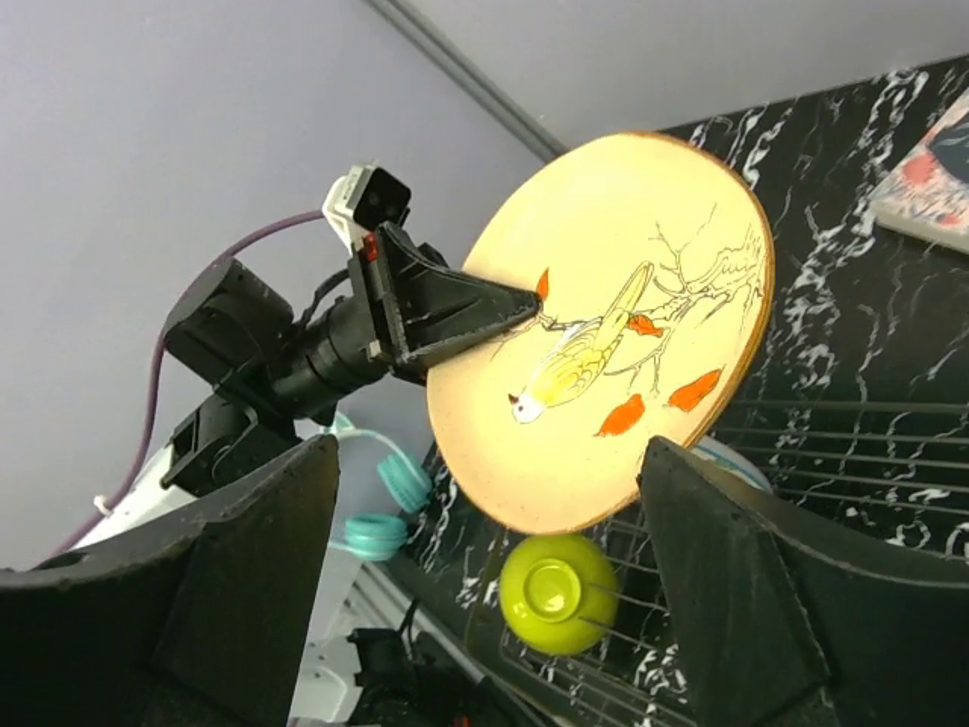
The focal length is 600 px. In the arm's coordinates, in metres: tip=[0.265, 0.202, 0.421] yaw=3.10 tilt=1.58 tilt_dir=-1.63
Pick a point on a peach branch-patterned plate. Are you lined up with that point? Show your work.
Peach branch-patterned plate: pixel (641, 243)
Going straight down, the gripper lands at: (964, 702)
Gap right in the image ≈ 0.019 m, after correcting for the viewing angle (in raw pixels, the point is left of the landing spot)
Gap up in the image ≈ 0.143 m
Image right, in the arm's axes = (cos(yaw), sin(yaw)) = (cos(3.10), sin(3.10)) = (-0.999, 0.042)
Image up, in the arm's axes = (-sin(yaw), cos(yaw)) = (-0.042, -0.999)
Move = gap right × image right + gap up × image up = 0.019 × (-0.999, 0.042) + 0.143 × (-0.042, -0.999) = (-0.025, -0.142) m
Goal = tip + move = (0.265, 0.202) + (-0.025, -0.142) = (0.240, 0.060) m
Distance to move = √((-0.025)² + (-0.142)²) = 0.144 m
Lined up (within 0.02 m)? 0.144 ≥ 0.02, so no
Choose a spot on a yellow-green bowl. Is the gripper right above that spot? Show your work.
Yellow-green bowl: pixel (556, 583)
Going straight down, the gripper lands at: (964, 702)
Gap right in the image ≈ -0.227 m
Gap up in the image ≈ 0.111 m
Image right, in the arm's axes = (cos(yaw), sin(yaw)) = (cos(3.10), sin(3.10)) = (-0.999, 0.042)
Image up, in the arm's axes = (-sin(yaw), cos(yaw)) = (-0.042, -0.999)
Move = gap right × image right + gap up × image up = -0.227 × (-0.999, 0.042) + 0.111 × (-0.042, -0.999) = (0.222, -0.120) m
Goal = tip + move = (0.265, 0.202) + (0.222, -0.120) = (0.487, 0.082) m
Distance to move = √(0.222² + (-0.120)²) = 0.252 m
Lined up (within 0.02 m)? 0.252 ≥ 0.02, so no
